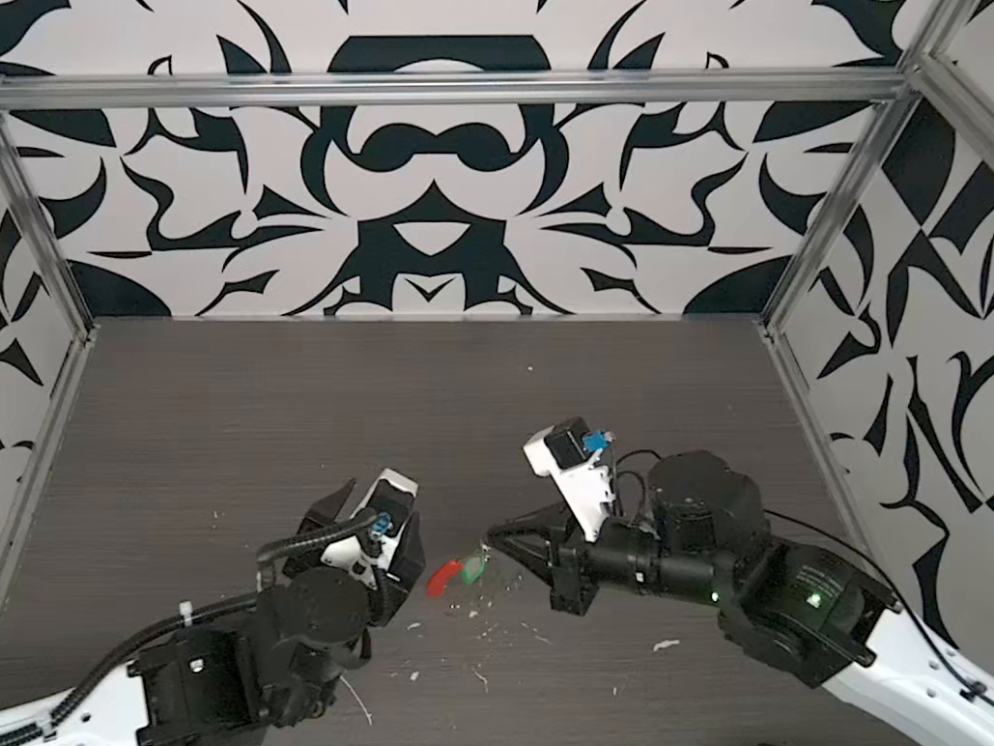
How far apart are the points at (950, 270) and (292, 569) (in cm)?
86.4
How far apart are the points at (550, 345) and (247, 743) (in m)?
0.895
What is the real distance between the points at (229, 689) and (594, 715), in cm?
50.6
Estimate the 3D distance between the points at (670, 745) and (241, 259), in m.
0.899
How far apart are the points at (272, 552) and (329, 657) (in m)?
0.096
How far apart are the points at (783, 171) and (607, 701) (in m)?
0.781
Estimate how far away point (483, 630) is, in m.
0.896
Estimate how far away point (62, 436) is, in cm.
112.0
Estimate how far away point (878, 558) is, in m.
1.010
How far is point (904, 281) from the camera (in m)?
0.963
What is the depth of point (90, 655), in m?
0.495
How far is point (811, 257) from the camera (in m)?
1.153
